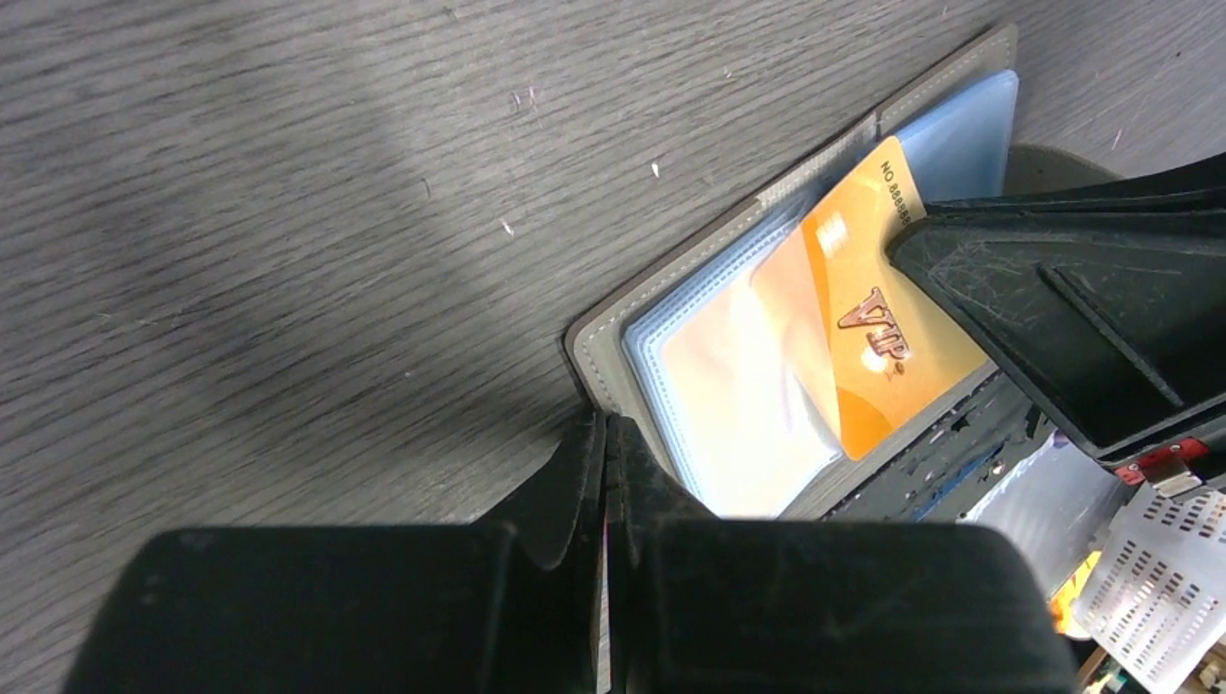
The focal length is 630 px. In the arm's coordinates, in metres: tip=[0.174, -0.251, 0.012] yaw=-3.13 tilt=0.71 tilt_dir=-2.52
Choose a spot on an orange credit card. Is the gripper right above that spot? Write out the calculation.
Orange credit card: pixel (879, 353)
Where the gripper would land: (594, 421)
Offset right in the image ≈ 0.095 m
Offset up in the image ≈ -0.004 m
Image right, in the arm's axes = (cos(yaw), sin(yaw)) = (cos(-3.13), sin(-3.13)) = (-1.000, -0.012)
Image up, in the arm's axes = (-sin(yaw), cos(yaw)) = (0.012, -1.000)
Move = offset right · image right + offset up · image up = 0.095 · (-1.000, -0.012) + (-0.004) · (0.012, -1.000) = (-0.095, 0.003) m
Goal = tip + move = (0.174, -0.251) + (-0.095, 0.003) = (0.079, -0.248) m
Length of the move = √((-0.095)² + 0.003²) = 0.095 m
Lined up (within 0.02 m)? 0.095 ≥ 0.02, so no
